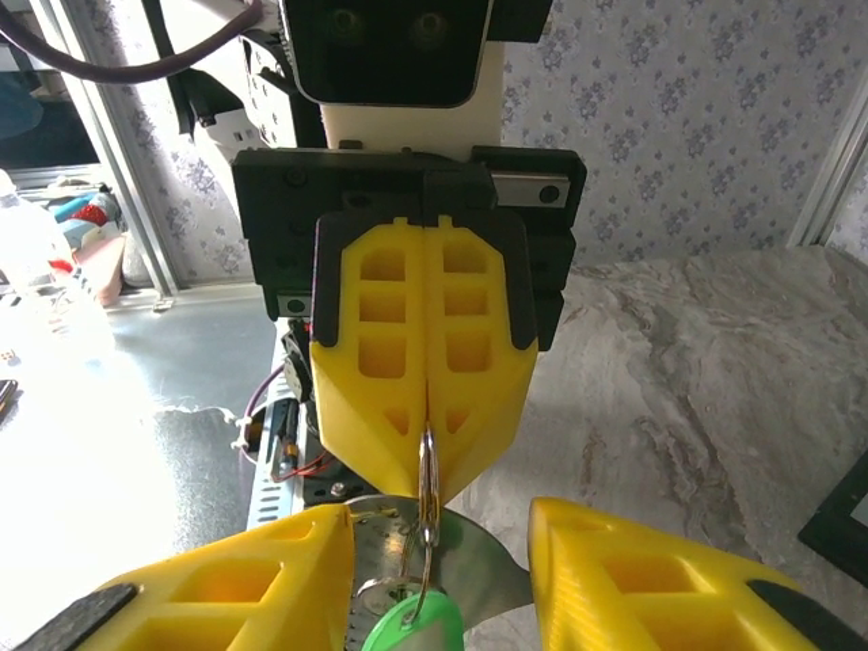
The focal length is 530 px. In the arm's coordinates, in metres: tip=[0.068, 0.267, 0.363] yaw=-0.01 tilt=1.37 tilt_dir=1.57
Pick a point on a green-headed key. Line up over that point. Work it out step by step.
Green-headed key: at (414, 627)
Going straight down, the gripper lands at: (442, 557)
Offset right in the picture ≈ -0.006 m
Offset up in the picture ≈ -0.010 m
Picture right, in the arm's axes = (cos(yaw), sin(yaw)) = (cos(-0.01), sin(-0.01)) = (1.000, -0.010)
Picture up, in the arm's axes = (-sin(yaw), cos(yaw)) = (0.010, 1.000)
Move = offset right · picture right + offset up · picture up = -0.006 · (1.000, -0.010) + (-0.010) · (0.010, 1.000) = (-0.006, -0.010) m
Target = tip + move = (0.068, 0.267) + (-0.006, -0.010) = (0.062, 0.257) m
Distance to move = √((-0.006)² + (-0.010)²) = 0.012 m
Lined up already (within 0.02 m)? 0.012 < 0.02, so yes
